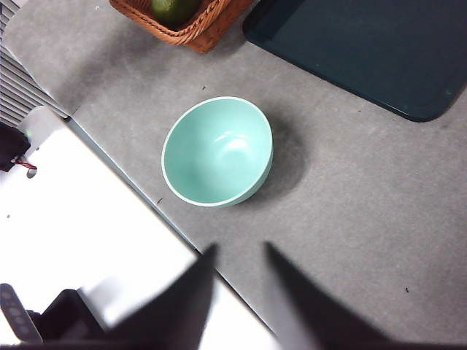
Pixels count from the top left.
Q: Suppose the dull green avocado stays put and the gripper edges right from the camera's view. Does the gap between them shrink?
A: no
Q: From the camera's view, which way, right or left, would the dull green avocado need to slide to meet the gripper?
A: right
